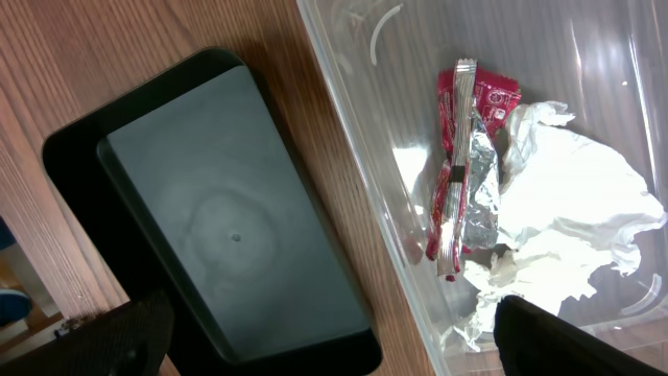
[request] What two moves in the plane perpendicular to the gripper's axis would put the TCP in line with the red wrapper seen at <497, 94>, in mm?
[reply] Shift 96 millimetres to the right and 35 millimetres up.
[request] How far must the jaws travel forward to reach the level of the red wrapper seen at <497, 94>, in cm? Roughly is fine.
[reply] Close to 13 centimetres.
